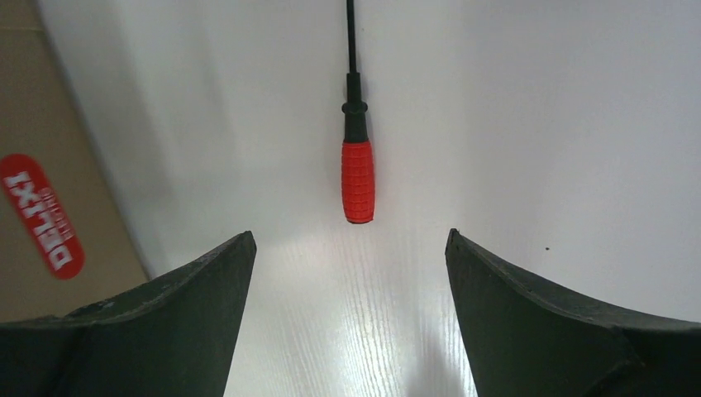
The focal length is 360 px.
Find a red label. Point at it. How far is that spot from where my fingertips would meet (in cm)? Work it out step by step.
Where the fingertips would meet: at (349, 239), depth ≈ 14.9 cm
Red label: at (27, 188), depth ≈ 19.7 cm
Forward = object depth − fingertip depth = 19.7 − 14.9 = 4.8 cm
Right of the fingertips ≈ -18.0 cm
Down from the fingertips ≈ -2.3 cm
Total distance = √(forward² + right² + down²) = √(4.8² + (-18.0)² + (-2.3)²) = 18.8 cm
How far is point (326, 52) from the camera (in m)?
0.220
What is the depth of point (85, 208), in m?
0.235
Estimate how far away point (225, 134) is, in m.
0.245
